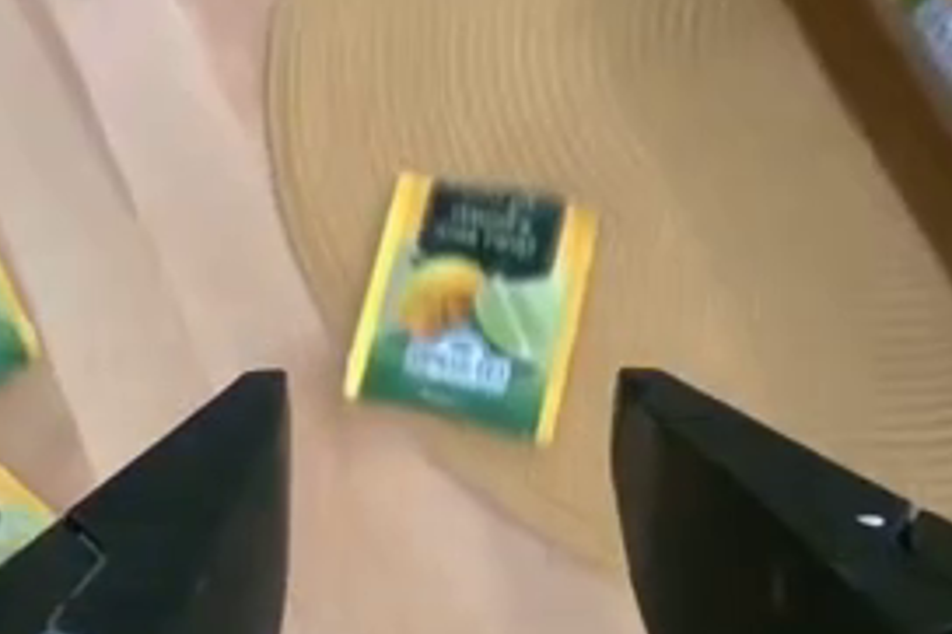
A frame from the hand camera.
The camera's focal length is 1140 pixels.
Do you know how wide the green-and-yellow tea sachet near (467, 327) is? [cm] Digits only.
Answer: 6
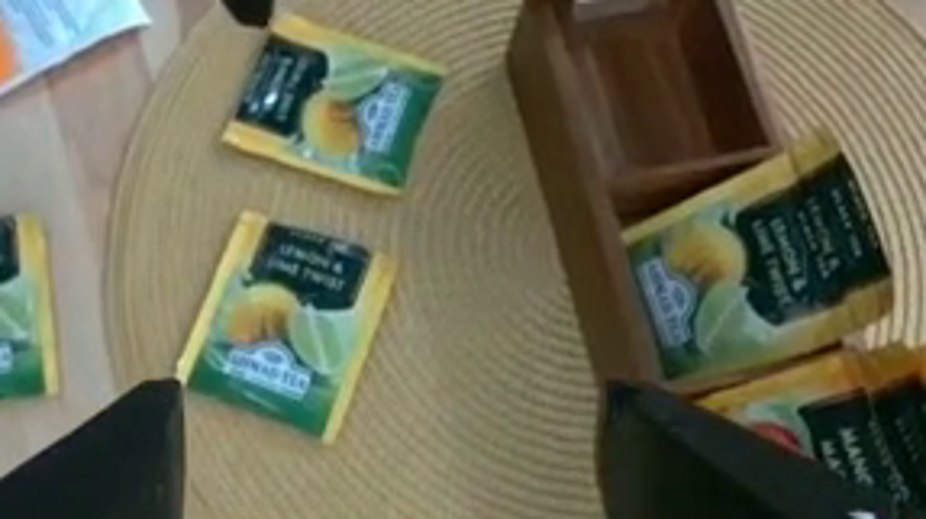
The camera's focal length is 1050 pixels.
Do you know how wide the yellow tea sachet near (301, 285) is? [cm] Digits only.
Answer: 6
